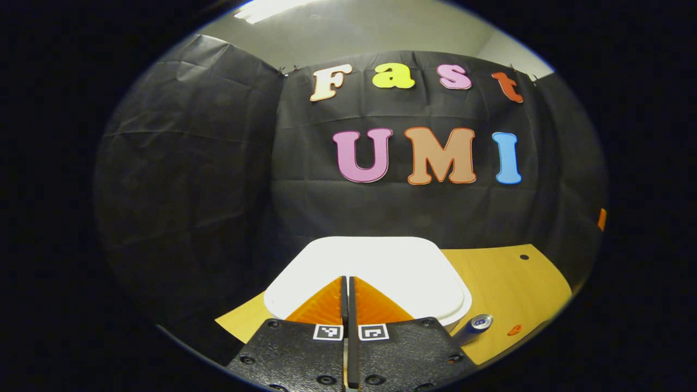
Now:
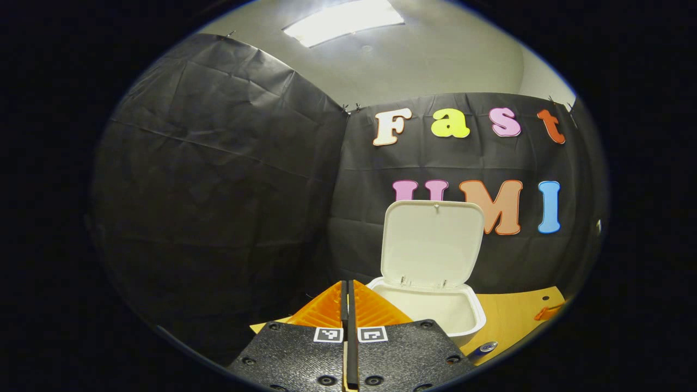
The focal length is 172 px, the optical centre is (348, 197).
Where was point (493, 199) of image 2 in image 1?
[443, 146]
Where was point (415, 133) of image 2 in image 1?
[355, 85]
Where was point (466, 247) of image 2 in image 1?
moved
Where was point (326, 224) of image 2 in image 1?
[269, 190]
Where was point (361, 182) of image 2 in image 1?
[298, 140]
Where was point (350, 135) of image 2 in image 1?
[287, 95]
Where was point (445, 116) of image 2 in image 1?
[388, 69]
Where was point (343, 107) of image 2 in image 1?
[279, 70]
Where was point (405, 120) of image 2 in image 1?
[345, 74]
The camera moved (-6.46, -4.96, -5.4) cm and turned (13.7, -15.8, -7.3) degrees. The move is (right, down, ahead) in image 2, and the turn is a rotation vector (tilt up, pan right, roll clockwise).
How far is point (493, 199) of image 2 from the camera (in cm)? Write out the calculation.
Same point in image 1: (443, 146)
Lens distortion: too large to triangulate
Depth by eye ≈ 61.7 cm
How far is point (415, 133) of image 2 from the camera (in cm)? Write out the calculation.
Same point in image 1: (355, 85)
Lens distortion: too large to triangulate
Depth by eye ≈ 92.4 cm
